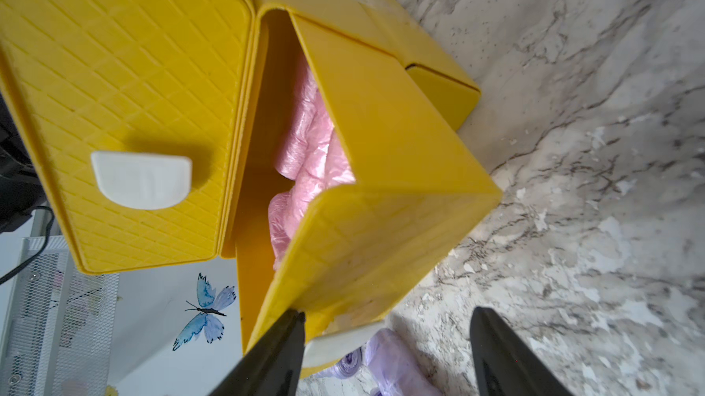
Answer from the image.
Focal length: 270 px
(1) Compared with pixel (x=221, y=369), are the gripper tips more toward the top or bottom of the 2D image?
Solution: The gripper tips are nearer the top of the 2D image than pixel (x=221, y=369).
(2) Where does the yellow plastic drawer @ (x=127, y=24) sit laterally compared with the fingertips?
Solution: Looks like 3.5 inches to the left.
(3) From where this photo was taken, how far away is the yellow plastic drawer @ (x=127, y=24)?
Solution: About 3.6 inches.
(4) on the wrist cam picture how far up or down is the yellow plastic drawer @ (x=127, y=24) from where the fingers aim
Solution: Roughly 3.6 inches up.
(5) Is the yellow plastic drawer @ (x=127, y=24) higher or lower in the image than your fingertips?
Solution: In the image, the yellow plastic drawer @ (x=127, y=24) appears higher than the fingertips.
